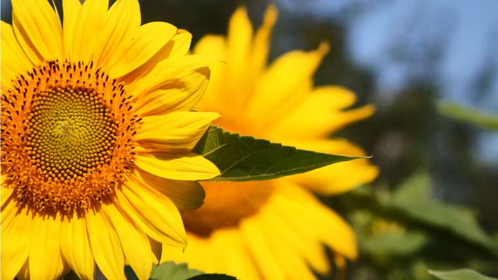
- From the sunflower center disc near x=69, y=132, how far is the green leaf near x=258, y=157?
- 9.6 centimeters.
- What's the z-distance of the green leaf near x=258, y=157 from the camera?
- 54.7 centimeters.
